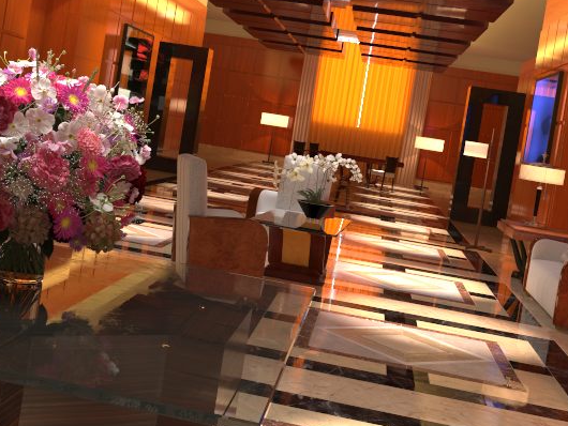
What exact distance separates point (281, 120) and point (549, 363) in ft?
73.3

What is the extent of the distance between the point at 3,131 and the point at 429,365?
3957 mm

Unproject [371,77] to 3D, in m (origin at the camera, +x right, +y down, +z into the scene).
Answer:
(2.67, -4.16, 29.15)

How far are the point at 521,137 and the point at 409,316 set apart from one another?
14.3 m

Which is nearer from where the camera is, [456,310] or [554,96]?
[456,310]

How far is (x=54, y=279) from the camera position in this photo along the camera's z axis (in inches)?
108

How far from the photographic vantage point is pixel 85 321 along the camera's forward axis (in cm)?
231

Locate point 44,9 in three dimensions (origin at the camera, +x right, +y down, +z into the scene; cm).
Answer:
(-342, -292, 1322)

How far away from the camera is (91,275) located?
9.49ft

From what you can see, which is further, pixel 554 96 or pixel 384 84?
pixel 384 84

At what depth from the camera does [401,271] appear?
9.77m

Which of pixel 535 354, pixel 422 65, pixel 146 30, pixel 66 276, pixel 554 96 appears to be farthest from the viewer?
pixel 422 65

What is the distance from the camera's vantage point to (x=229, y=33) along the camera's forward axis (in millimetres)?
29527

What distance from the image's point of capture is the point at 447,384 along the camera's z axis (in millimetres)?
5451

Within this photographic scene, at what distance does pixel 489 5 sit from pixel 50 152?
11312mm

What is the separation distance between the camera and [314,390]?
191 inches

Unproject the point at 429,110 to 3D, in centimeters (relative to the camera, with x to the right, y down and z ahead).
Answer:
(439, -312, 2908)

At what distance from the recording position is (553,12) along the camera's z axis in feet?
49.2

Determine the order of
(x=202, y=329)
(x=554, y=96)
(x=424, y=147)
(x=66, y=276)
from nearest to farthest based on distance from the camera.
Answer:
(x=202, y=329), (x=66, y=276), (x=554, y=96), (x=424, y=147)

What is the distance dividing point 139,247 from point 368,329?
265 cm

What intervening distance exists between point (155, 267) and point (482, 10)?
36.2 ft

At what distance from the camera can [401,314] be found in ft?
24.2

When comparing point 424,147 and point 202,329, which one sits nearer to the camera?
point 202,329
